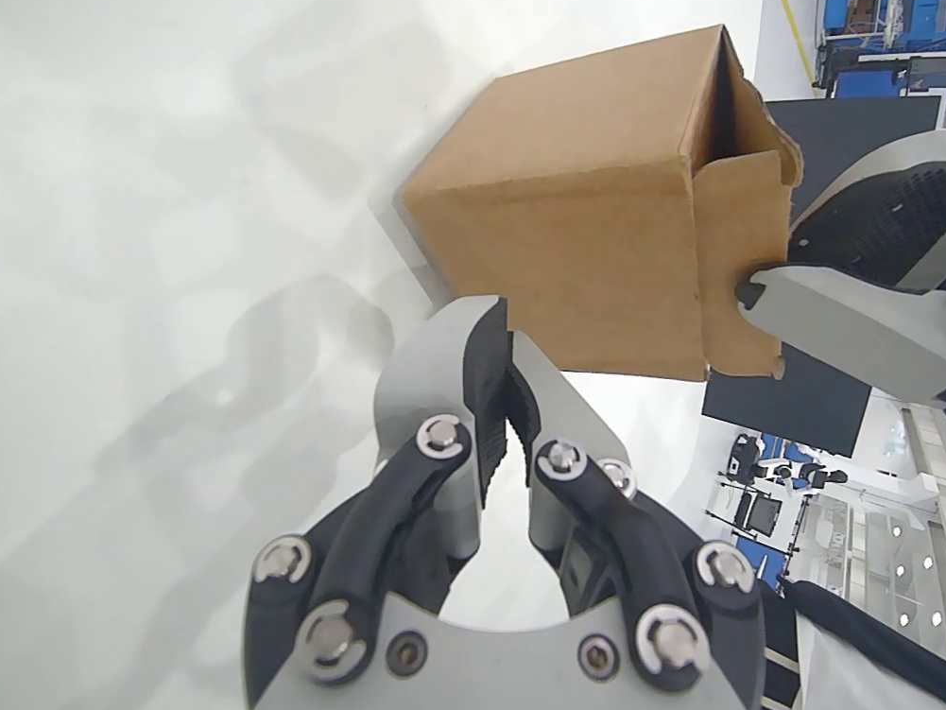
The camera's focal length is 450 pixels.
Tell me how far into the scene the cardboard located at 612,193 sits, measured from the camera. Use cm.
Approx. 10.9 cm.
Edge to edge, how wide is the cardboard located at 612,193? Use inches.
Approx. 4.0 in.
